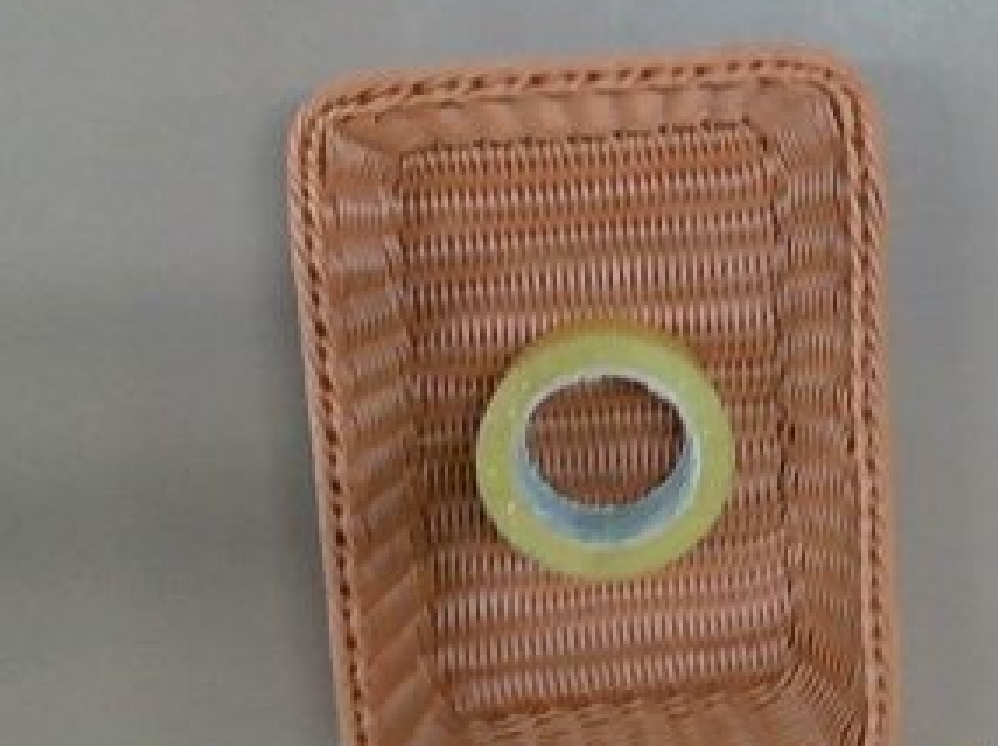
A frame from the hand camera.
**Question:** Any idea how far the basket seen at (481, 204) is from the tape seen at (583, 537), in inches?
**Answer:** Around 6.2 inches, point to point.

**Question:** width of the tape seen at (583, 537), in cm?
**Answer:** My estimate is 11.2 centimetres.

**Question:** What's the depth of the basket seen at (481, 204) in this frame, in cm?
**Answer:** Roughly 61.5 centimetres.

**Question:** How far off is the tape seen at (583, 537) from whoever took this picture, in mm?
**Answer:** It's about 611 millimetres away.

